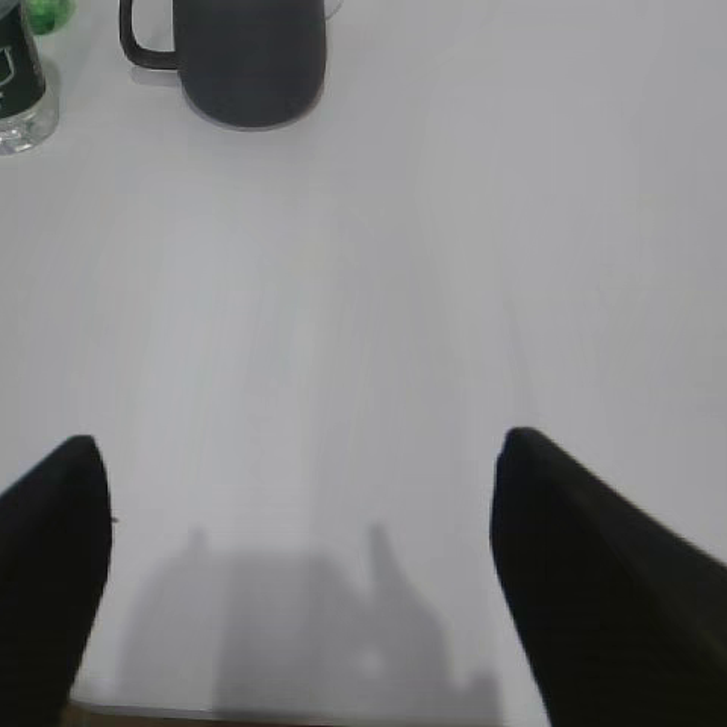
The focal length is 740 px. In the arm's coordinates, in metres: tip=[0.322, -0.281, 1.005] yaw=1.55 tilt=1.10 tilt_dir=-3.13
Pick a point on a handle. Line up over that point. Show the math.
Handle: at (143, 56)
Going straight down, the gripper lands at: (330, 724)
Error right in the image ≈ -0.098 m
Error up in the image ≈ 0.351 m
Image right, in the arm's axes = (cos(yaw), sin(yaw)) = (cos(1.55), sin(1.55)) = (0.021, 1.000)
Image up, in the arm's axes = (-sin(yaw), cos(yaw)) = (-1.000, 0.021)
Move = error right × image right + error up × image up = -0.098 × (0.021, 1.000) + 0.351 × (-1.000, 0.021) = (-0.353, -0.091) m
Goal = tip + move = (0.322, -0.281) + (-0.353, -0.091) = (-0.031, -0.372) m
Length of the move = √((-0.353)² + (-0.091)²) = 0.365 m
Already lined up (within 0.02 m)? 0.365 ≥ 0.02, so no
